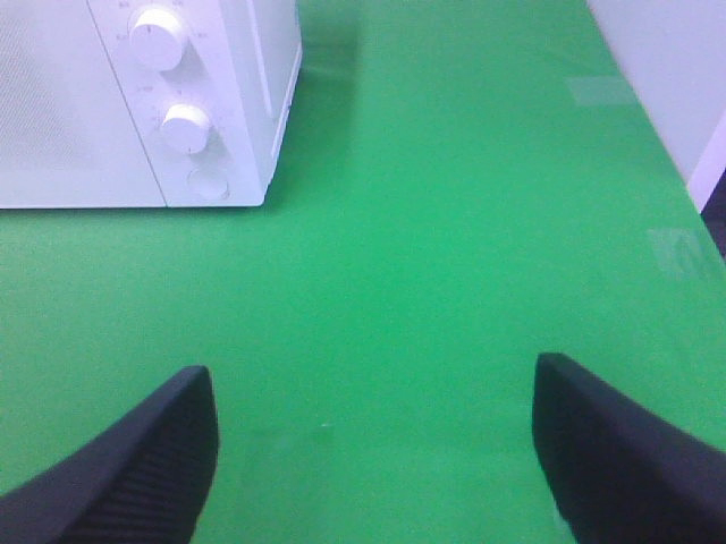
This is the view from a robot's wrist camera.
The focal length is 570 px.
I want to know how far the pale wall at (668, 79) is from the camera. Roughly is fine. approx. 58 cm
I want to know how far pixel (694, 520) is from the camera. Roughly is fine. approx. 7 cm
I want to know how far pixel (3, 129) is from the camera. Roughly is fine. approx. 47 cm
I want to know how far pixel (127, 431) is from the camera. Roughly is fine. approx. 9 cm
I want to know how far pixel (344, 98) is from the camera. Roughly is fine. approx. 67 cm
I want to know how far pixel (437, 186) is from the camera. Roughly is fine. approx. 56 cm
